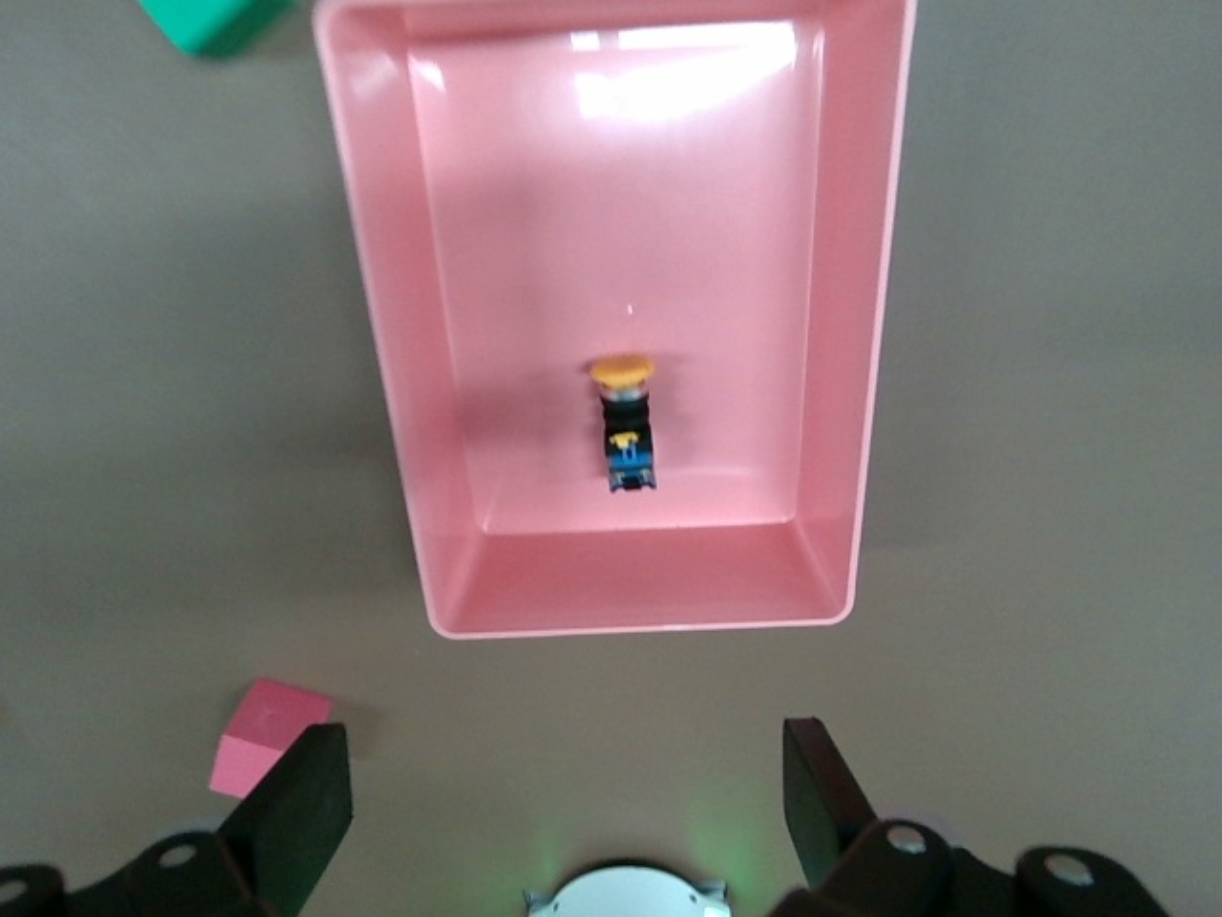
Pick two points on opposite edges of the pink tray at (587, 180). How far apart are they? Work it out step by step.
Actual span ≈ 24.3 cm
Edges: (373, 318), (881, 318)
Apparent span = 881 - 373 = 508 px
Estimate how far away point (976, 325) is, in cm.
44.3
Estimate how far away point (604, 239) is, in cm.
42.5
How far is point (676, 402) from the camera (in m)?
0.468
